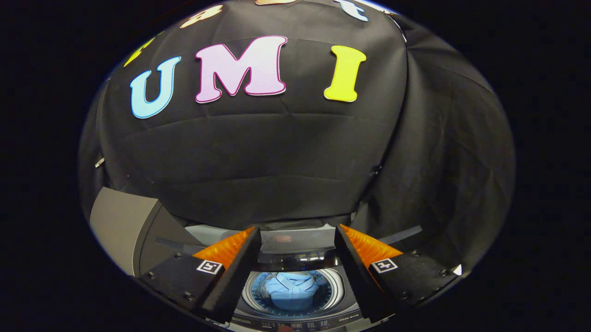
Which is the closer of the two, the spot at <300, 61> or the spot at <250, 216>? Answer: It's the spot at <300, 61>.
Estimate the camera's range to the spot at <420, 166>. (Unit: mm) Answer: Close to 525 mm.
Check whether the distance from the camera to the spot at <415, 126> exceeds 400 mm. Answer: Yes
I want the one farther from the camera, the spot at <370, 108> or the spot at <269, 67>. Answer: I'd go with the spot at <370, 108>.
Tell me how far into the scene the spot at <386, 116> sits, measured from the camera. (Unit: mm) Answer: Estimated at 588 mm.
